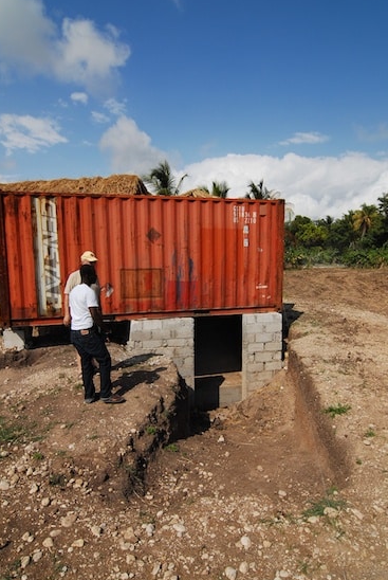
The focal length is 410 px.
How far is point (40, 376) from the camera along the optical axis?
20.6 ft

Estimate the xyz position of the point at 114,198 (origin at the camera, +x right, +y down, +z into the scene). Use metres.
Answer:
(-1.42, -1.63, 7.25)

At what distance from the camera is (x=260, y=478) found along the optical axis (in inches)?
186

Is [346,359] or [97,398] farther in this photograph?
[346,359]

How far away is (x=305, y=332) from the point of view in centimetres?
918

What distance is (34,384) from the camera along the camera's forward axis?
597cm

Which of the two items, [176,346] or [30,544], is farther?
[176,346]

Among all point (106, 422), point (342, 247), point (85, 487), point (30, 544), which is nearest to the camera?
point (30, 544)

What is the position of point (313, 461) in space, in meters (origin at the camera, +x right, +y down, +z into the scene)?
(1.51, 2.18, 5.13)

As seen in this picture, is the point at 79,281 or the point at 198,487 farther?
the point at 79,281

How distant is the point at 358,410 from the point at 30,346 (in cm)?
571

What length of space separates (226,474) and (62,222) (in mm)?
4871

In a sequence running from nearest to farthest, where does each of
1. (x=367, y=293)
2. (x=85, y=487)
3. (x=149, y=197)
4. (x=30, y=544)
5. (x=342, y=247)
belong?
(x=30, y=544) → (x=85, y=487) → (x=149, y=197) → (x=367, y=293) → (x=342, y=247)

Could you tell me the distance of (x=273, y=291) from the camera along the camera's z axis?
8.40m

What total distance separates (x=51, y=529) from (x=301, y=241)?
4612 centimetres

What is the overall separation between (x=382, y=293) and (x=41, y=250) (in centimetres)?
1351

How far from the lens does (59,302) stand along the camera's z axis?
23.6 ft

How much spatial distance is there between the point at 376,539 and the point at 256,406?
4525 millimetres

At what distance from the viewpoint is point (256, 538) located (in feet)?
11.6

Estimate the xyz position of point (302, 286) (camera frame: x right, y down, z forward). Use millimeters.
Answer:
(4568, -148, 17173)

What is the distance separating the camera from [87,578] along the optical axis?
2931mm

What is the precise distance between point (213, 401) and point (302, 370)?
2381 millimetres

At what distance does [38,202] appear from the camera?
273 inches
